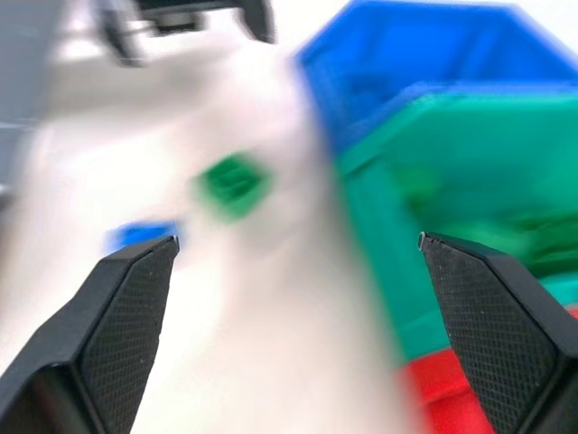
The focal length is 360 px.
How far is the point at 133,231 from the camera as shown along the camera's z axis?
0.671 ft

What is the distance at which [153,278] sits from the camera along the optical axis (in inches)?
3.28

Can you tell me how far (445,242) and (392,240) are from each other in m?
0.094

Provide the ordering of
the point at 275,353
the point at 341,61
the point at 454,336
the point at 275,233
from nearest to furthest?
the point at 454,336, the point at 275,353, the point at 275,233, the point at 341,61

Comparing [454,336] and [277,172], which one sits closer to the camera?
[454,336]

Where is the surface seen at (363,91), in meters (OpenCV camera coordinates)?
(0.068, -0.106, 0.304)

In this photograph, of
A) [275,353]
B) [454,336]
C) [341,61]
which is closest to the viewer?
[454,336]

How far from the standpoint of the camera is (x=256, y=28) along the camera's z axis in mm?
215

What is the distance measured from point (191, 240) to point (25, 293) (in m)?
0.089

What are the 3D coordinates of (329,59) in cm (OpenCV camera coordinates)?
(3.4, -11.7, 26.7)

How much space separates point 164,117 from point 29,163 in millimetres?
99

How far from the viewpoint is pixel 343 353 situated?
7.17 inches

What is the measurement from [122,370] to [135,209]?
0.177m

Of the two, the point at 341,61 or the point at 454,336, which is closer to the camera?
the point at 454,336

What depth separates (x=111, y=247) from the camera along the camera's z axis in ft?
0.686

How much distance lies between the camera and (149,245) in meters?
0.088

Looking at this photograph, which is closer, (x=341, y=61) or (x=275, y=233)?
(x=275, y=233)

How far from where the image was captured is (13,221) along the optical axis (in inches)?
8.14

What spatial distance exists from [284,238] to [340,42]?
0.535 feet

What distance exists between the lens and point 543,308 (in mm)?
63

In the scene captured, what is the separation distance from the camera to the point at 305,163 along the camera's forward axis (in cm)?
26.5

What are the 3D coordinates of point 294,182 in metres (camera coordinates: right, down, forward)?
(0.008, -0.024, 0.253)

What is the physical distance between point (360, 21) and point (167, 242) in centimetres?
24.7
